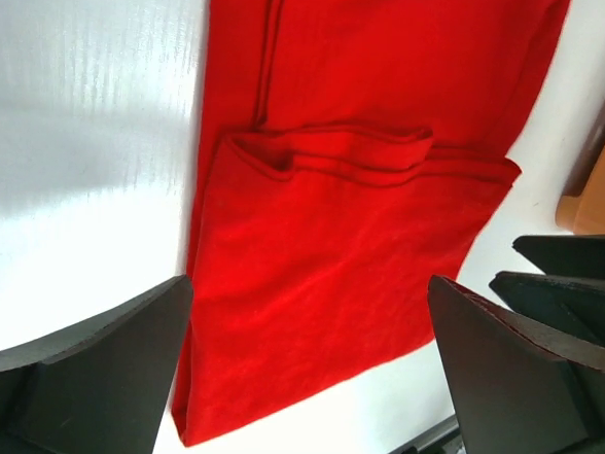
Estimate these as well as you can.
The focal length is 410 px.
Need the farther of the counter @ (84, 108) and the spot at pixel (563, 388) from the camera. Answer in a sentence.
Comparing the counter @ (84, 108) with the spot at pixel (563, 388), the object at greater depth is the counter @ (84, 108).

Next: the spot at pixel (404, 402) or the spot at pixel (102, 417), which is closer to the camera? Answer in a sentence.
Depth-wise, of the spot at pixel (404, 402) and the spot at pixel (102, 417), the nearer is the spot at pixel (102, 417).

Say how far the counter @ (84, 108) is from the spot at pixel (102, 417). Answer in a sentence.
A straight line from the counter @ (84, 108) to the spot at pixel (102, 417) would be 0.113 m long.

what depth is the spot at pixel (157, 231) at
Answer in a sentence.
In camera coordinates, the spot at pixel (157, 231) has a depth of 0.188 m.

